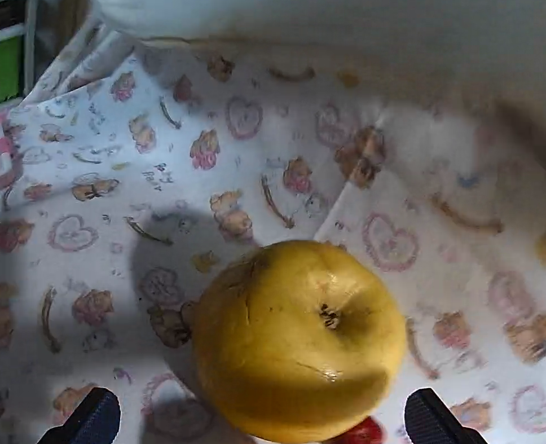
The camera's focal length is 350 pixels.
Operator: In this image, which is closer: the surface at x=181, y=120 or the surface at x=431, y=159?
Robot: the surface at x=431, y=159
Operator: In this image, which is closer: the surface at x=300, y=118 or the surface at x=411, y=427?
Robot: the surface at x=411, y=427
Operator: In this image, which is closer: the surface at x=16, y=76 or the surface at x=449, y=42?
Robot: the surface at x=449, y=42
